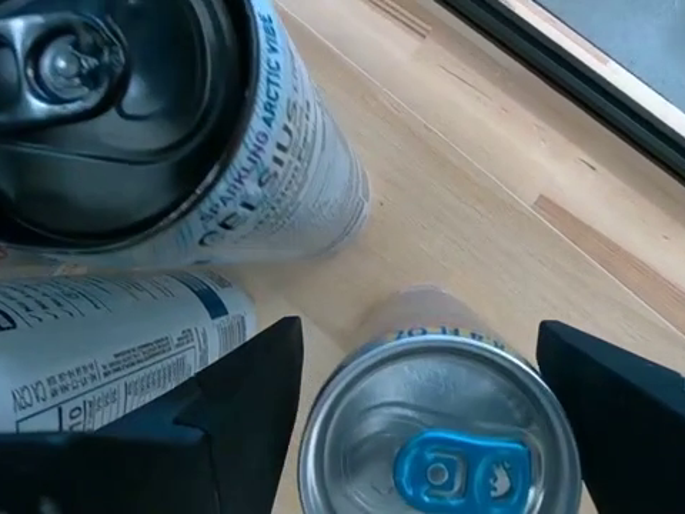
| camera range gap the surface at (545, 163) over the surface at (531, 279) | 14 cm |
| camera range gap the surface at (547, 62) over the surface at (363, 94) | 11 cm |
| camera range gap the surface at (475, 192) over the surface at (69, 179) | 14 cm |
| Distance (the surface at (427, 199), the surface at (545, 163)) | 18 cm |
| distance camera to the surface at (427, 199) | 21 cm |
